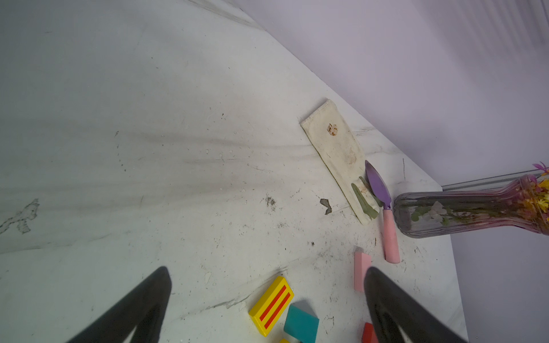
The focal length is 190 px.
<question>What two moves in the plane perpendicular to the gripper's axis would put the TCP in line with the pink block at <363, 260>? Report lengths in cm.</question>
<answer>right 17.2, down 20.6</answer>
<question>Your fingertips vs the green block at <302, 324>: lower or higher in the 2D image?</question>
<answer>higher</answer>
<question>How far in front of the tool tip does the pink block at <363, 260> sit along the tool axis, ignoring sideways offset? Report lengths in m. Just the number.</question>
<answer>0.179</answer>
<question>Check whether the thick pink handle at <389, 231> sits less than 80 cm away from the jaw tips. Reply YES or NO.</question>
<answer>YES</answer>
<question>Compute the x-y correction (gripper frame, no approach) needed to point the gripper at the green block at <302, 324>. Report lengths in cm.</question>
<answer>right 4.4, down 19.6</answer>
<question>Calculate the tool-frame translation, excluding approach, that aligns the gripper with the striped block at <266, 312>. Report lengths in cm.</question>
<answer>left 0.3, down 16.1</answer>
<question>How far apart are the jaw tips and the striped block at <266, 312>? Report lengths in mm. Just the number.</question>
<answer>177</answer>
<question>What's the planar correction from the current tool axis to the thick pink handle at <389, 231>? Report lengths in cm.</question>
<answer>right 25.5, down 20.3</answer>
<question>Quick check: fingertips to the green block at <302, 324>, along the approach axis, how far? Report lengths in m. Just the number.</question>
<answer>0.079</answer>
